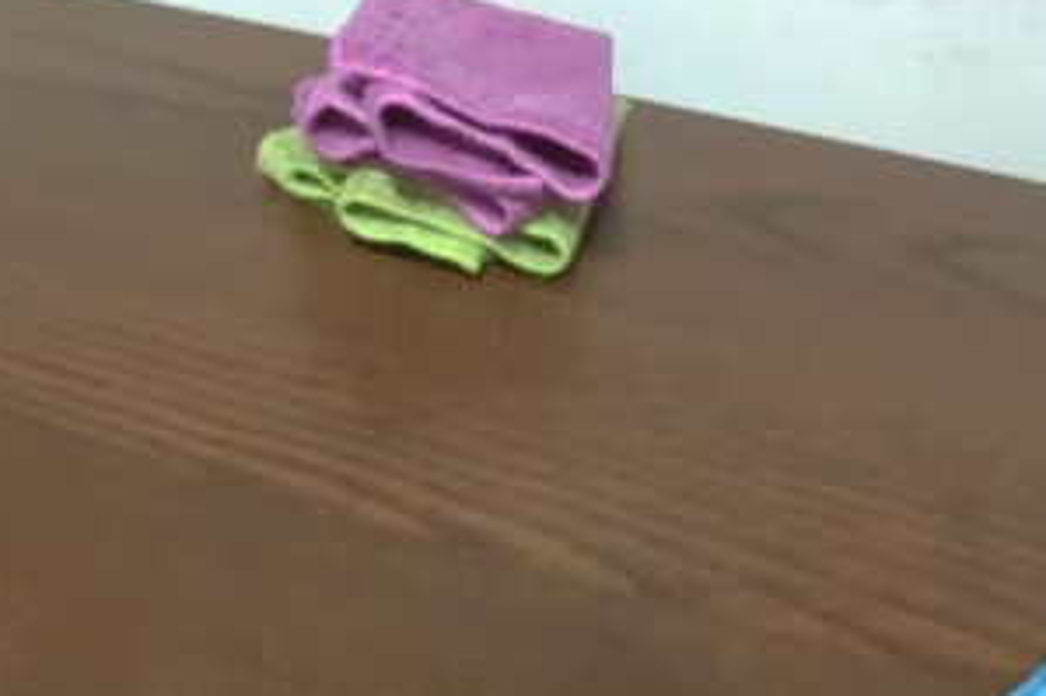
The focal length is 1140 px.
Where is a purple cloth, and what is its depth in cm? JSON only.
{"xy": [460, 96], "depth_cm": 42.2}
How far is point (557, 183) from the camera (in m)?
0.419
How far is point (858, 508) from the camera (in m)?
0.366
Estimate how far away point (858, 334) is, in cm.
44.8
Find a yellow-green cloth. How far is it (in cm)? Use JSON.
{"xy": [390, 211], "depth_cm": 44.2}
